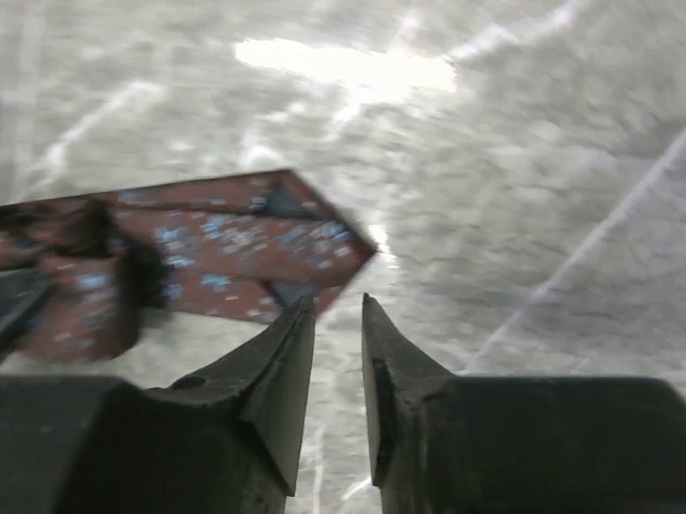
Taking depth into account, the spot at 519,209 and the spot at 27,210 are 261 mm apart.
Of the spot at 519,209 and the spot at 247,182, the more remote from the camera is the spot at 247,182.
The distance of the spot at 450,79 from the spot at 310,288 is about 114 mm.
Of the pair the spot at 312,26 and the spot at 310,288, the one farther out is the spot at 310,288.
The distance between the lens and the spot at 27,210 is 237 mm.
